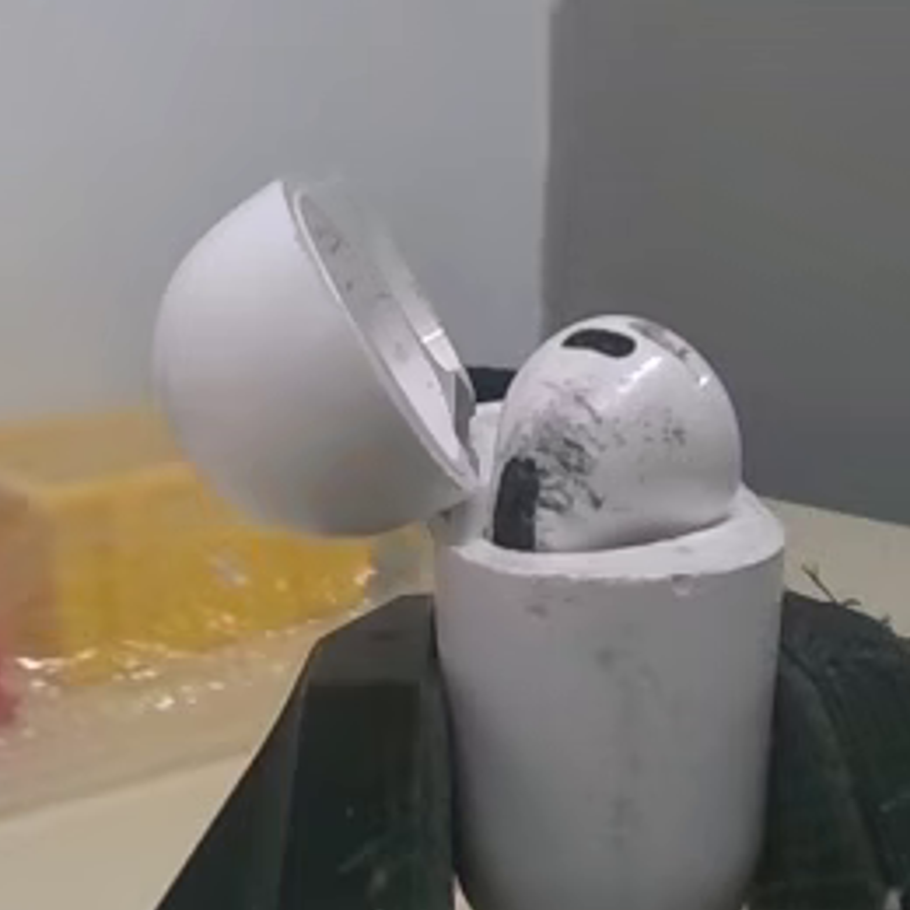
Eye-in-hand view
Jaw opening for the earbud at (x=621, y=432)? ~1.3 centimetres.
